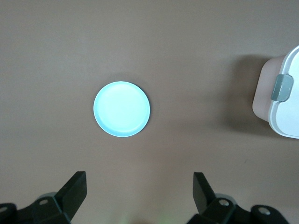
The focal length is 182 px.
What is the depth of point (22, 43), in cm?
57.7
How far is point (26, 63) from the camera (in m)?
0.589
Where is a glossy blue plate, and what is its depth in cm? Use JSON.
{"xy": [122, 109], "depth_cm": 60.9}
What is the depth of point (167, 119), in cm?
61.7
